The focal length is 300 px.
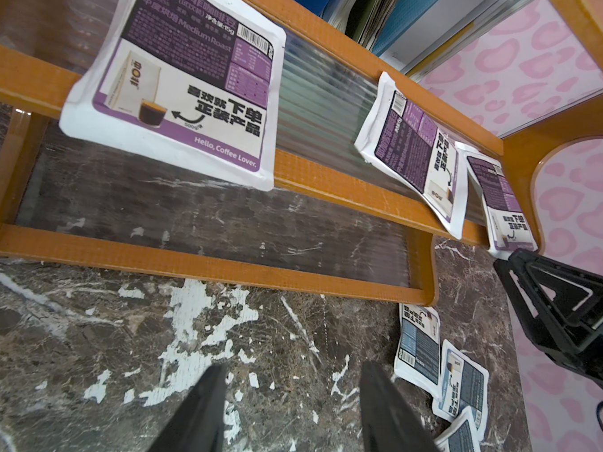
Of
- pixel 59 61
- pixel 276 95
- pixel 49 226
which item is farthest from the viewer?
pixel 49 226

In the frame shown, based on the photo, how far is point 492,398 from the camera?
1.738 ft

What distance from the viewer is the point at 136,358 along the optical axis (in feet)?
0.84

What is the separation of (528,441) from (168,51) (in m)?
0.77

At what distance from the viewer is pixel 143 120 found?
134 millimetres

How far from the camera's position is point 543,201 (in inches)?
27.24

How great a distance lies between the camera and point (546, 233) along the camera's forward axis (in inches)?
26.60

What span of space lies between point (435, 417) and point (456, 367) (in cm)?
7.7

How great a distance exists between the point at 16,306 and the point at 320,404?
0.29m

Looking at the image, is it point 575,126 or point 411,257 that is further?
point 411,257

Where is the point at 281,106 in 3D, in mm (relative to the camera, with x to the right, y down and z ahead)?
(-13, -74, 195)

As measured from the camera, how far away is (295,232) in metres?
0.37

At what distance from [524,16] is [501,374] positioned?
578mm

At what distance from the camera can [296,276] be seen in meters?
0.33

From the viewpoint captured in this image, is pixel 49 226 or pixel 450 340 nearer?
pixel 49 226

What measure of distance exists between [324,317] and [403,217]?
0.18 meters

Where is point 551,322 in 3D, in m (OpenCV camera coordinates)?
(0.204, 0.073, 0.254)

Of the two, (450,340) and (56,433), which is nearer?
(56,433)

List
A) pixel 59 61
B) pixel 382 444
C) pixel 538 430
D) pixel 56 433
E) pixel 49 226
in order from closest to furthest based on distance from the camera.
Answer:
pixel 382 444, pixel 59 61, pixel 56 433, pixel 49 226, pixel 538 430

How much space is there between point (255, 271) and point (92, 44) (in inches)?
8.49

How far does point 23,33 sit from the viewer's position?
123 mm

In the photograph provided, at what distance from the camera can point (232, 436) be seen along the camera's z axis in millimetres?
283

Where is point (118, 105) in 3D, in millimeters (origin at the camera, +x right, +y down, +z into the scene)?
(-82, -51, 129)
